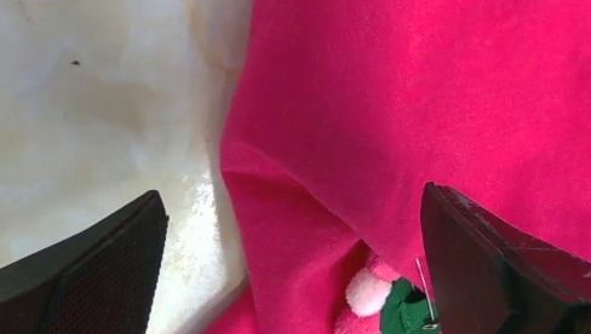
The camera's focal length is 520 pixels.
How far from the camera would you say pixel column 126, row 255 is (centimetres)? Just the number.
11.0
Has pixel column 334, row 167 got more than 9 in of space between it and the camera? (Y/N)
N
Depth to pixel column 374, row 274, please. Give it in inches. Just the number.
7.0
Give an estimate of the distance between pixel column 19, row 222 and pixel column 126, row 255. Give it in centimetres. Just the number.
6.1
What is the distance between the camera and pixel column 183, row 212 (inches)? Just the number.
6.9
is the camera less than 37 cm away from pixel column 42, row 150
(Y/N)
Y
